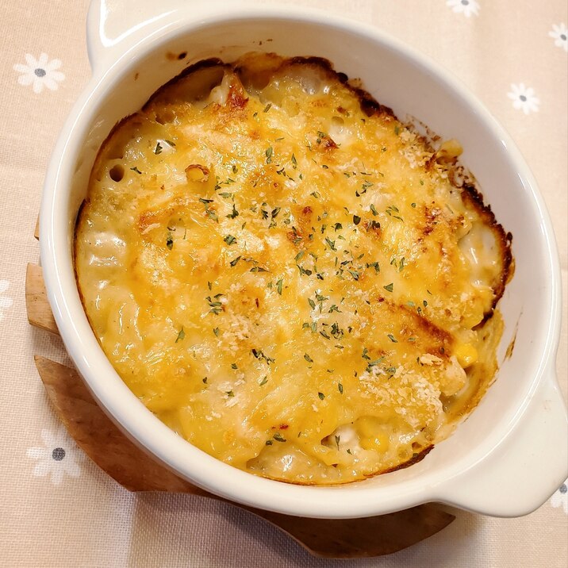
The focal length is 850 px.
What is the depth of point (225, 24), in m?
0.26
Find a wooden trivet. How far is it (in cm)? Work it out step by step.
Location: (165, 480)
Opposite edges: (41, 378), (400, 550)
Apparent span = sqrt((400 - 41)^2 + (550 - 378)^2) = 398 px
Real span ≈ 12.5 cm
Distance from the camera = focal length * real span / apparent span = 850 * 12.5 / 398 = 26.7 cm
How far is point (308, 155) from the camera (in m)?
0.28
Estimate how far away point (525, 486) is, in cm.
23.1
